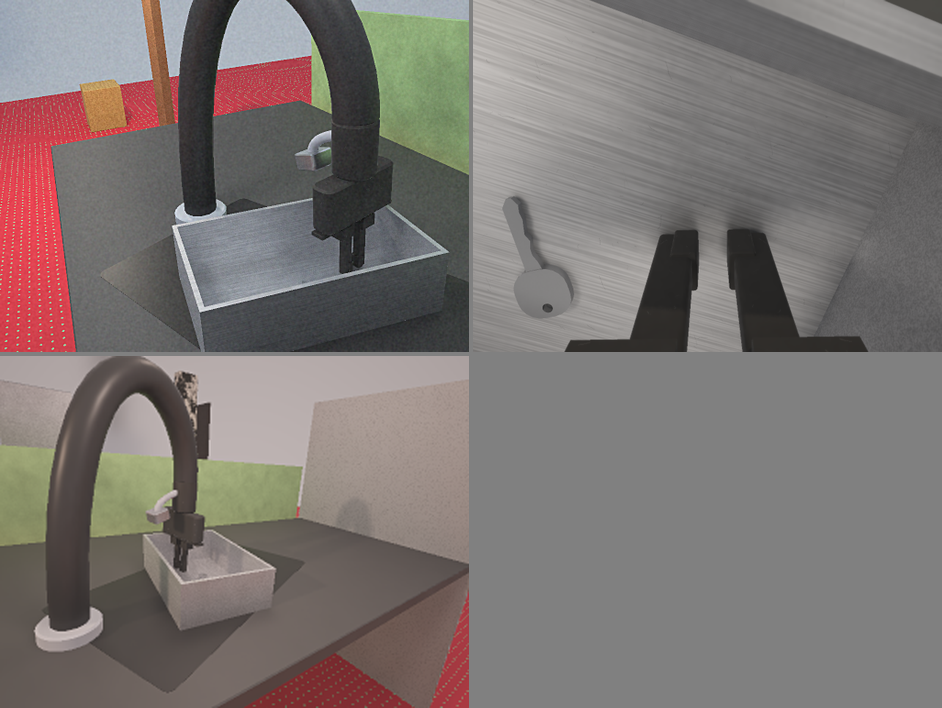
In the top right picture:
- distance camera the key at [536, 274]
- 14.4 cm
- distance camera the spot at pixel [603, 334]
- 15.6 cm
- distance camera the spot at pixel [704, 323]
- 15.6 cm
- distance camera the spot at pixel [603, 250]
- 14.6 cm
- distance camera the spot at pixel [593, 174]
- 13.8 cm
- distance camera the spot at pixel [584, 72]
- 12.9 cm
